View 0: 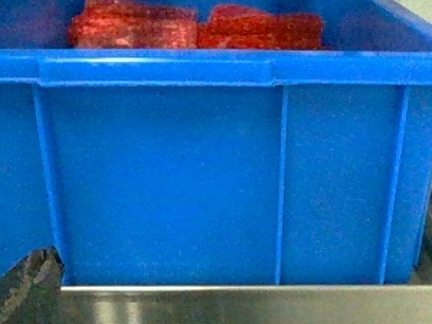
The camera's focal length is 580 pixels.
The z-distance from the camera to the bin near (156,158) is 33.0 cm.
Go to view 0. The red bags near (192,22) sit 66.7 cm from the camera.
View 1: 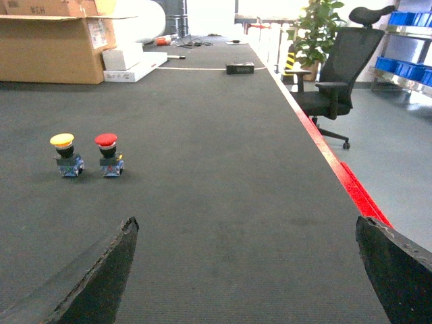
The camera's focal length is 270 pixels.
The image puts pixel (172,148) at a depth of 63.2 cm.
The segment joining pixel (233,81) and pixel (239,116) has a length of 39.7 cm.
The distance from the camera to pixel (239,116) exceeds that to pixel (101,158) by 33.3 cm.
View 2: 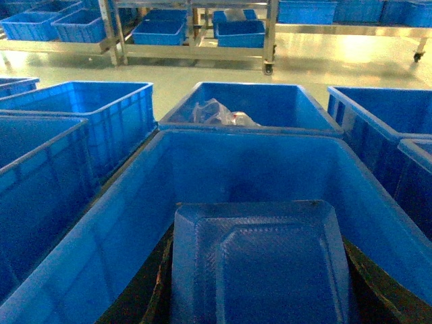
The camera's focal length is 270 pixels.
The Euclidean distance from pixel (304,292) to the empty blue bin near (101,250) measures 25.3 cm.
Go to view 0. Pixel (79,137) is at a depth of 32.5 cm.
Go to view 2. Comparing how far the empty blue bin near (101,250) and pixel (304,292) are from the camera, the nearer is pixel (304,292).
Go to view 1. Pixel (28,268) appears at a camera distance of 33.9 cm.
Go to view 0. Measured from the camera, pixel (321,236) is 35.5 cm away.
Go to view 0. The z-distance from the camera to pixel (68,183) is 34.0 cm.
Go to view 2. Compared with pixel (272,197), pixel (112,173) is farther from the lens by 15.0 cm.
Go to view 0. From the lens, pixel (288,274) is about 36.9 cm away.
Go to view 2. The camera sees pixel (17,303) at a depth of 17.8 cm.
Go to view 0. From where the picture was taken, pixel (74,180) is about 33.8 cm away.
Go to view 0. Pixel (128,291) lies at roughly 36.0 cm from the camera.
